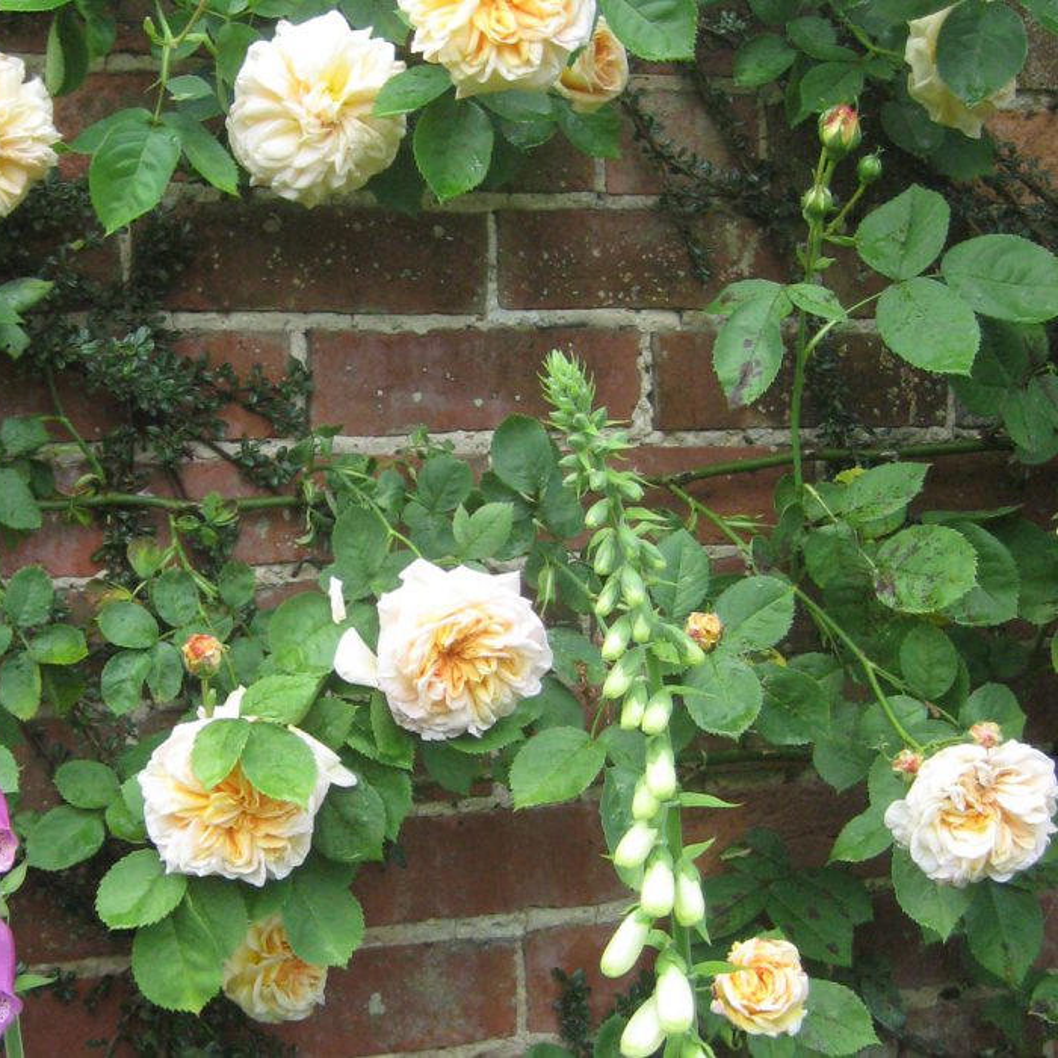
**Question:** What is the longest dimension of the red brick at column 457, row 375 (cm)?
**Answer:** About 20.2 cm.

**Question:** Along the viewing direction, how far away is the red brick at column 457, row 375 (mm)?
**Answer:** About 1331 mm.

